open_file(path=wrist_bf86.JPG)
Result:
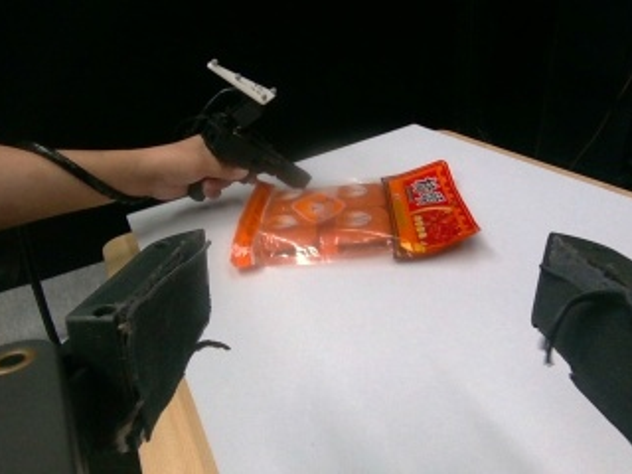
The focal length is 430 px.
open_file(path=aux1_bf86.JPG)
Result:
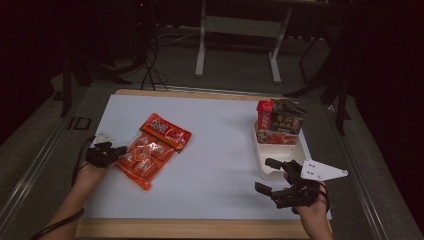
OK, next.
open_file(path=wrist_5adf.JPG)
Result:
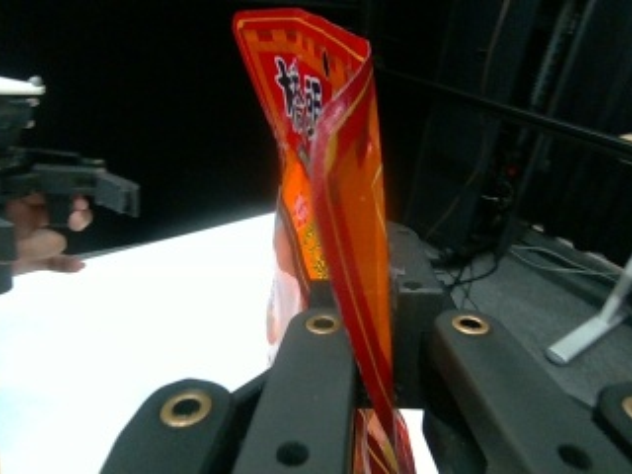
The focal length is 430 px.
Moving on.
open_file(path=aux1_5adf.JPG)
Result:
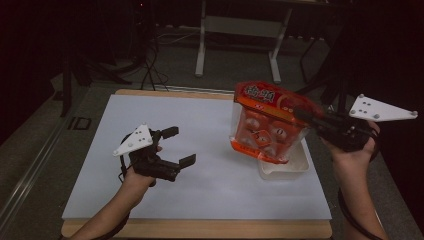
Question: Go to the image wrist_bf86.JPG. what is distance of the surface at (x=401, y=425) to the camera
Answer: 279 millimeters

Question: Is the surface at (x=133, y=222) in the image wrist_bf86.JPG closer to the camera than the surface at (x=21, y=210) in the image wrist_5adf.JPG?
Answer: no

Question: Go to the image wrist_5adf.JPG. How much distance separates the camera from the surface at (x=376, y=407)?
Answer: 71 millimeters

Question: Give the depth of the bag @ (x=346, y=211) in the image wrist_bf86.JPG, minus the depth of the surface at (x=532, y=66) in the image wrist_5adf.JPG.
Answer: -1393 millimeters

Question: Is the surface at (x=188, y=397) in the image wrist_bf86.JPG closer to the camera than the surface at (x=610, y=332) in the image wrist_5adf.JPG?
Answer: yes

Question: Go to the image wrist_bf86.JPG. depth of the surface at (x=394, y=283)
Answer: 401 millimeters

